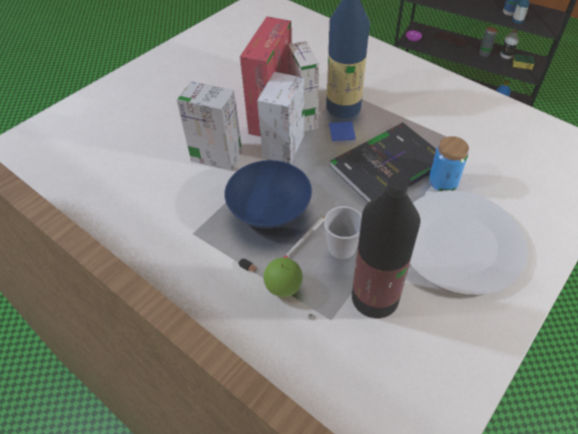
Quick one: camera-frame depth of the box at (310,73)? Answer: 1115 mm
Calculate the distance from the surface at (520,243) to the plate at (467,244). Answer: 103 mm
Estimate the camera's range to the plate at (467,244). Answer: 1021 mm
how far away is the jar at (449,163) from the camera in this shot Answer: 1039 mm
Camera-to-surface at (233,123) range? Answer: 1110 mm
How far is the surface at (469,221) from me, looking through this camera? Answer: 1057 mm
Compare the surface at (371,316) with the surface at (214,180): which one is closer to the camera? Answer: The surface at (371,316)
